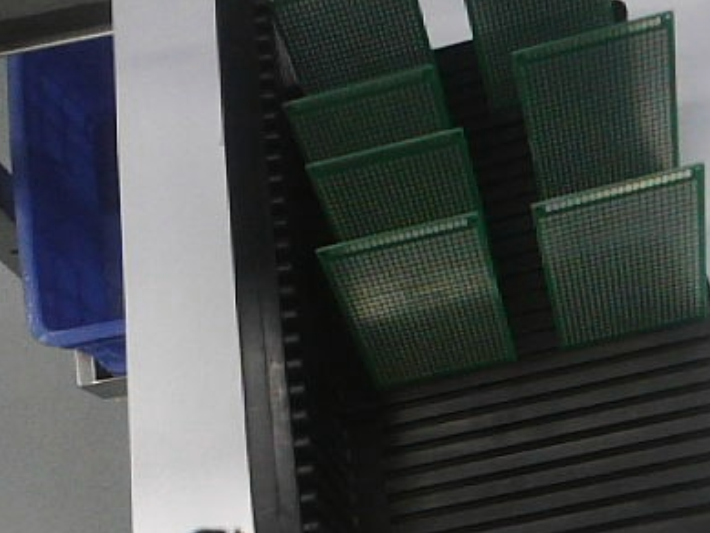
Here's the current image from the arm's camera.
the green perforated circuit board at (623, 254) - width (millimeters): 58
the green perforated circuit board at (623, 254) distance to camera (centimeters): 32.8
